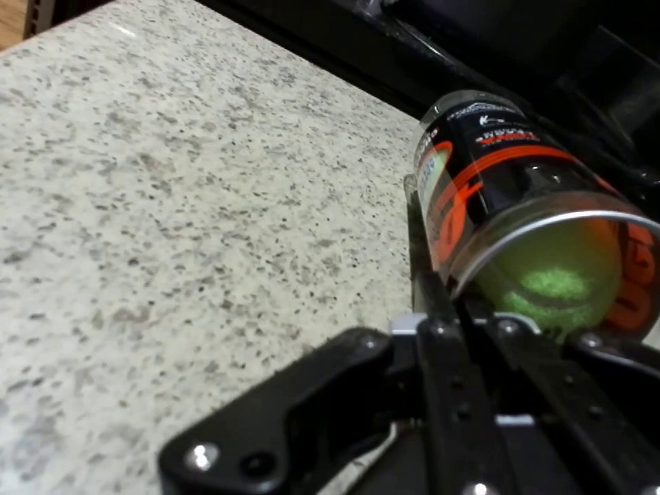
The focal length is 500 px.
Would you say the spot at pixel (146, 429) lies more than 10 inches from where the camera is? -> Nope.
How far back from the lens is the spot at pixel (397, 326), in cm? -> 13.7 centimeters.
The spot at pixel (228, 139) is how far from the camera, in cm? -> 27.4 centimeters.
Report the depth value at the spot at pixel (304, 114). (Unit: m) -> 0.347 meters.
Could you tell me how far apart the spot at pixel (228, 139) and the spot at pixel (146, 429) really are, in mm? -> 173 millimeters.
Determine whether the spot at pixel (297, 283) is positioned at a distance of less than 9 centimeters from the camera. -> Nope.
